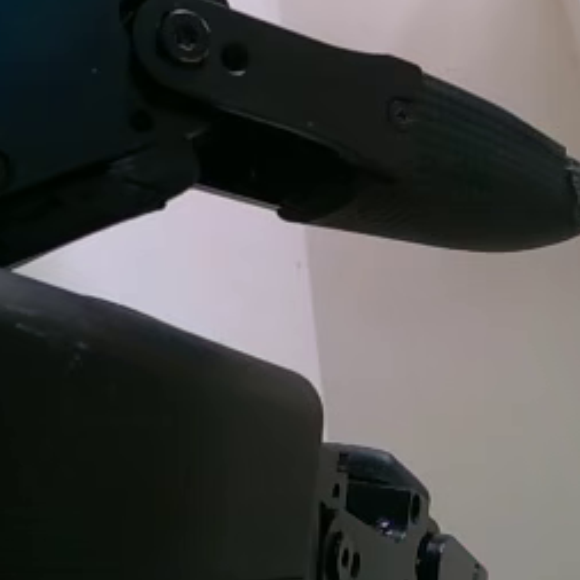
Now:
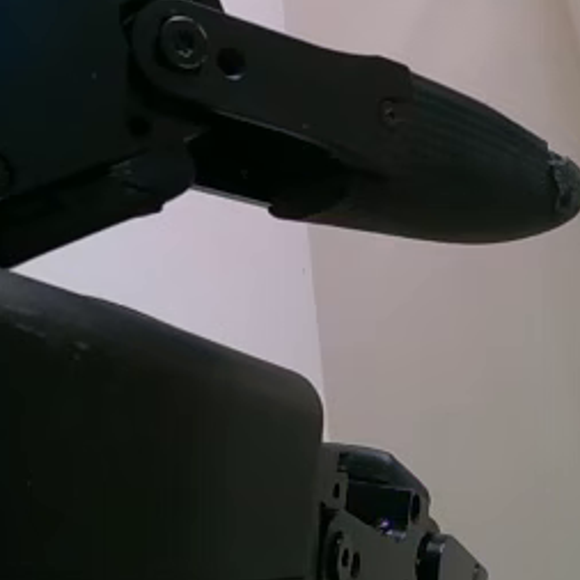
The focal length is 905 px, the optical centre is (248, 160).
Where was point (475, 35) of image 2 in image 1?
[469, 33]
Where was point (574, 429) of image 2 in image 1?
[569, 428]
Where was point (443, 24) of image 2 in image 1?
[437, 21]
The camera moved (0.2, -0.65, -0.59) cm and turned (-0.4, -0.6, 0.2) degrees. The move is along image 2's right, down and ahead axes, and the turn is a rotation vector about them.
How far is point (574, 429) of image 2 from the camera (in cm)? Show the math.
Same point in image 1: (569, 428)
Lens distortion: small
With the camera's turn undone = (569, 428) rotated by (0.4, 0.6, -0.2) degrees = (580, 421)
Parallax in y = 421 - 429 = -8 px, too small to triangulate
Depth ≈ 54.3 cm
